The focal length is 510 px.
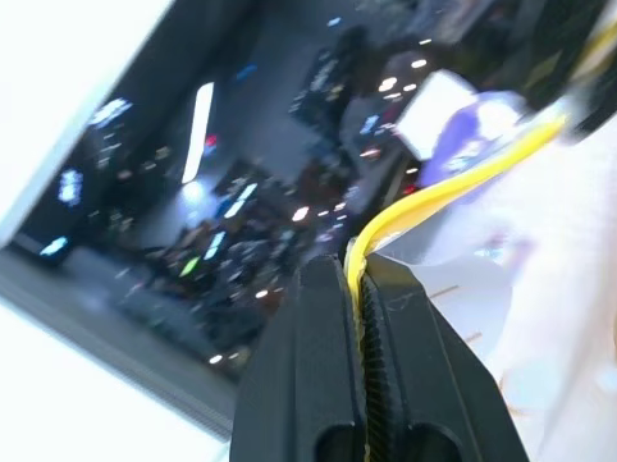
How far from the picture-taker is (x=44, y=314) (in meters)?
0.574

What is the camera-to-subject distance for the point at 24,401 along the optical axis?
1.835 ft

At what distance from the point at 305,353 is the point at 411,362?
1.4cm

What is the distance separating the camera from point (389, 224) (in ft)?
0.334

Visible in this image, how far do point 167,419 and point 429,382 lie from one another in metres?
0.639

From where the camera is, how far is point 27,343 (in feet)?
1.834

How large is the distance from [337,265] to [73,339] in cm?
59.0

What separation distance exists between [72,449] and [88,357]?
10.8 centimetres

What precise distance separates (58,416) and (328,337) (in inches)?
24.33

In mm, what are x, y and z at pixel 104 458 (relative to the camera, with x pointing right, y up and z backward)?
(-247, -277, -609)

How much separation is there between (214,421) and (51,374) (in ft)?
0.675

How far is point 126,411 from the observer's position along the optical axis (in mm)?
616

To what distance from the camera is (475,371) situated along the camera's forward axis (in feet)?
0.224

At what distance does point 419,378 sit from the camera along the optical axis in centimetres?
6.5

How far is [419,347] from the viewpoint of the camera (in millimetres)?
69

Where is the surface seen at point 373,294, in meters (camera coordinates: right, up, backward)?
(0.010, -0.010, -0.079)

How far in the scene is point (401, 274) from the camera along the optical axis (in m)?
0.086

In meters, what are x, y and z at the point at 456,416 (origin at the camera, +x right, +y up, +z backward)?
(0.018, -0.023, -0.062)
